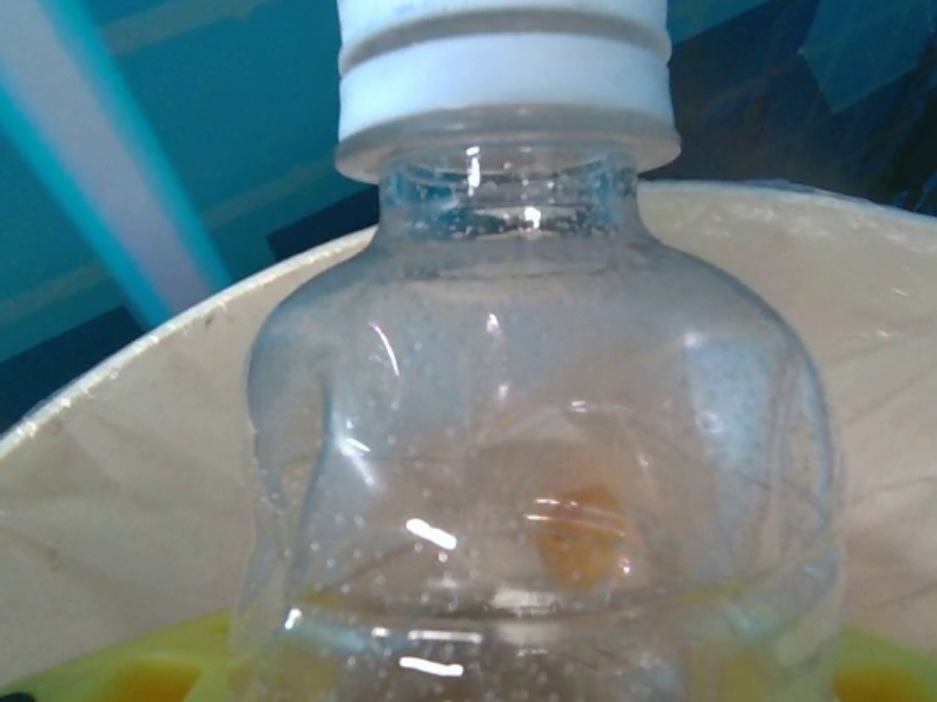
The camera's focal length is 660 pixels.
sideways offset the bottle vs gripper Right: 0.3 cm
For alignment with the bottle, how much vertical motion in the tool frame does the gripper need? Up: 3.1 cm
